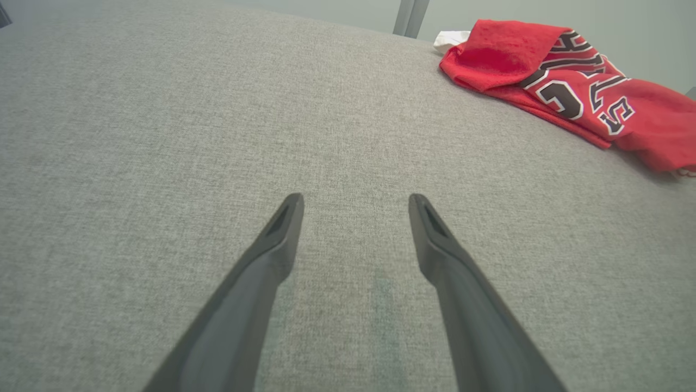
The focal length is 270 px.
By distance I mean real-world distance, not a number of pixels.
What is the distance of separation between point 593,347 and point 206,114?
26.7cm

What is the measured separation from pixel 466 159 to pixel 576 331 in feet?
0.39

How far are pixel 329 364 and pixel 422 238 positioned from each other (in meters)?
0.07

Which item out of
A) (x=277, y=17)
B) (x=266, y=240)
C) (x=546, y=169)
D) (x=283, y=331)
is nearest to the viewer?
(x=266, y=240)

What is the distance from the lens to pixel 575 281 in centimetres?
15.0

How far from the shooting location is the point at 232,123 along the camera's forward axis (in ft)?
0.58

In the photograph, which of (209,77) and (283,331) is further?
(209,77)

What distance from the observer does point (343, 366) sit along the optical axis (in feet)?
0.36

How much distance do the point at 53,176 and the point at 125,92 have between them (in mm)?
78

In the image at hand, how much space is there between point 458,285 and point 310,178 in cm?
11.0

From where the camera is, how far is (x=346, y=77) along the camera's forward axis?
0.24 m

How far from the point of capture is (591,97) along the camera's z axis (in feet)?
0.78

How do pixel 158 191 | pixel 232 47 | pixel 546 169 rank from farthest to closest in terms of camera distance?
pixel 232 47, pixel 546 169, pixel 158 191

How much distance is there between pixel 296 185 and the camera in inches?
6.15

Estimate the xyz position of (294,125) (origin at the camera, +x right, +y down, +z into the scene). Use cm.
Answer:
(-3.8, -4.3, 18.7)

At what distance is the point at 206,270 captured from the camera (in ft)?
0.40

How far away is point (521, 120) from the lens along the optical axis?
0.802 feet

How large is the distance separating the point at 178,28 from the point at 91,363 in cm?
29.2

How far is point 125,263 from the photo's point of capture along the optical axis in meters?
0.12

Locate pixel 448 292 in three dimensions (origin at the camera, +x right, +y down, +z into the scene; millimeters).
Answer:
(27, 29, 71)

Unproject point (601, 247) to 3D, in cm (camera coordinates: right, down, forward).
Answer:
(16.7, 4.1, 16.7)

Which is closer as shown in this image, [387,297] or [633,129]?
[387,297]

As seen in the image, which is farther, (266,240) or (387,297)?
(387,297)
